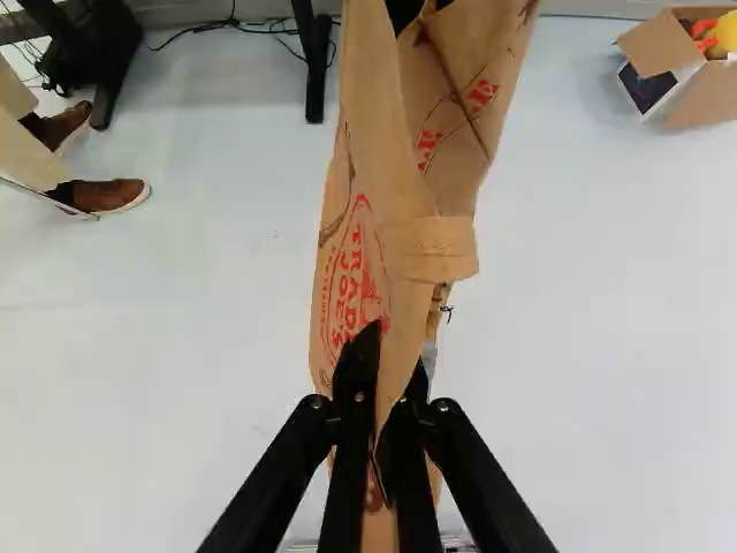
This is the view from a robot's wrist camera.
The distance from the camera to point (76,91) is 108.7 centimeters.
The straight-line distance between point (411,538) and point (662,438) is 114.7 centimeters.
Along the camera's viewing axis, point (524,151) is 103.0 centimeters out.
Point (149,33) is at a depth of 119.0 centimeters.
